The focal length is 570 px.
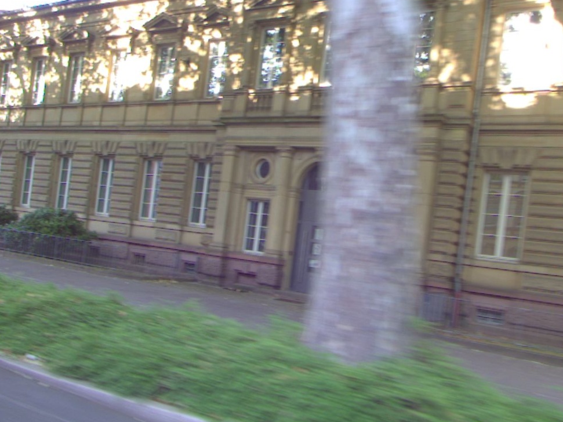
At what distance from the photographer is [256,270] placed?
17697 mm

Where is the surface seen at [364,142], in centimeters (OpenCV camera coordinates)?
(70, -54, 482)

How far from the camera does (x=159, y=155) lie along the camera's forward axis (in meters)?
21.3

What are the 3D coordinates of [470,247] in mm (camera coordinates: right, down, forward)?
(4992, 932, 15031)

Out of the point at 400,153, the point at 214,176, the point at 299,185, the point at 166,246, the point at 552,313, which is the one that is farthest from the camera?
the point at 166,246

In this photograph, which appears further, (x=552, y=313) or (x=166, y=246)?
(x=166, y=246)

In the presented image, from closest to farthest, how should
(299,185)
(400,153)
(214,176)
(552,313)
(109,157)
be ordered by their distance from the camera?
(400,153) → (552,313) → (299,185) → (214,176) → (109,157)

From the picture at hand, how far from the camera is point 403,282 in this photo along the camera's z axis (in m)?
4.66

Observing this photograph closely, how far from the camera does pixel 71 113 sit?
24253 mm

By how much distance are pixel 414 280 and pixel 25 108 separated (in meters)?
25.0

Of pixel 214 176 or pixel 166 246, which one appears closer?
pixel 214 176

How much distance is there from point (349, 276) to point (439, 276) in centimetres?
1052

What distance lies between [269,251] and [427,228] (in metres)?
4.80

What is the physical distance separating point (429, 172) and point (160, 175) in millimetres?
12314

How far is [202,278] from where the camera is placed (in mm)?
18710

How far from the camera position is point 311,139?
55.4 feet

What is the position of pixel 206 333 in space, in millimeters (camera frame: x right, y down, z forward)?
(-770, 1203, 5787)

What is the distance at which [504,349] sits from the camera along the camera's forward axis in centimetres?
1095

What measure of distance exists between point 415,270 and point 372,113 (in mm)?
1309

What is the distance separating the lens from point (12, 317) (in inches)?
256

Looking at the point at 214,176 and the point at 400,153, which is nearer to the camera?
the point at 400,153

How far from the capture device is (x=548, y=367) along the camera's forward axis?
10133mm

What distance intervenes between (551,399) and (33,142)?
76.9 feet
